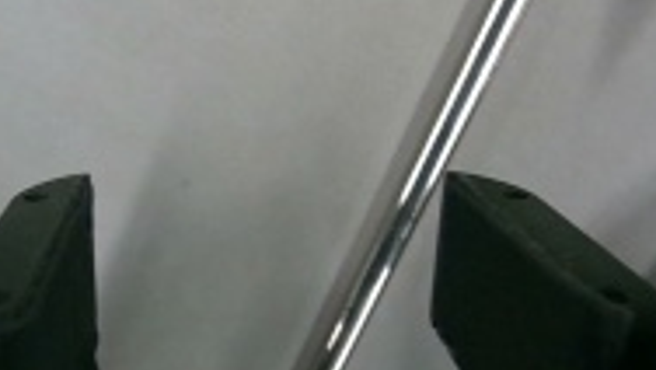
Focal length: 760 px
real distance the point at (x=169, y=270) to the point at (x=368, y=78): 4.8 cm
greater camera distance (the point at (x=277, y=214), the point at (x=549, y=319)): the point at (x=277, y=214)
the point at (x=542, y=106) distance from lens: 14.0 cm
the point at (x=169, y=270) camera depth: 12.7 cm
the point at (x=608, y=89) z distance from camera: 14.2 cm
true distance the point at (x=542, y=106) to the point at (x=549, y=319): 6.6 cm
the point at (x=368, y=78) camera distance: 13.4 cm
